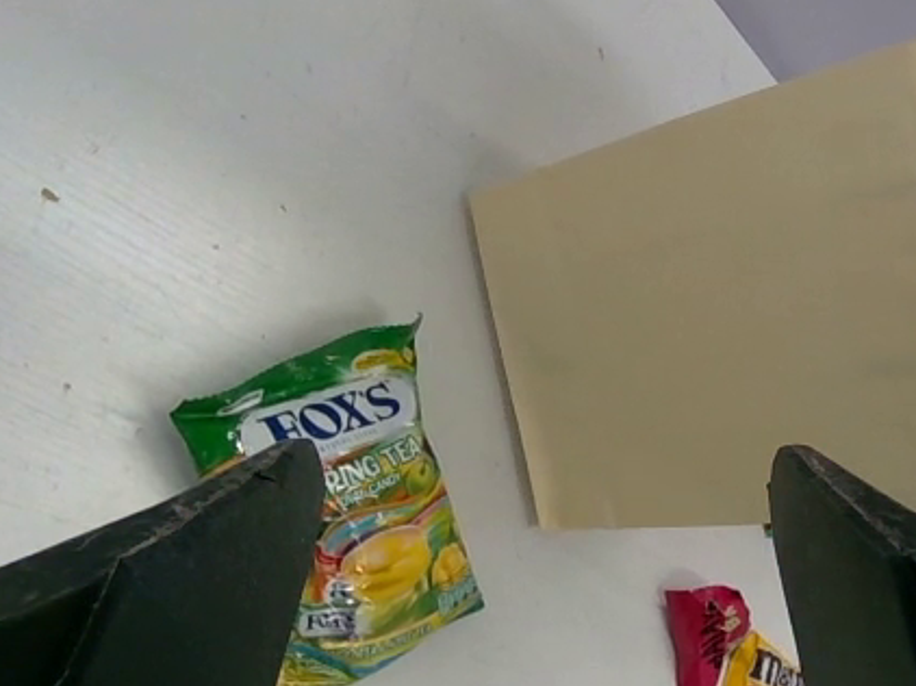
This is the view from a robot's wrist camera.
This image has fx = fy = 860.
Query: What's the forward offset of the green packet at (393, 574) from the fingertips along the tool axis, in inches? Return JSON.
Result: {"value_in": 3.7}
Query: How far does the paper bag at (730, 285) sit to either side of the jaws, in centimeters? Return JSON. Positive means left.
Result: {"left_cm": -8.1}
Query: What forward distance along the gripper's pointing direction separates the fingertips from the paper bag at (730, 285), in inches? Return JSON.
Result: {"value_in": 8.3}
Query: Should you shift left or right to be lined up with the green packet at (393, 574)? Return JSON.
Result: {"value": "left"}
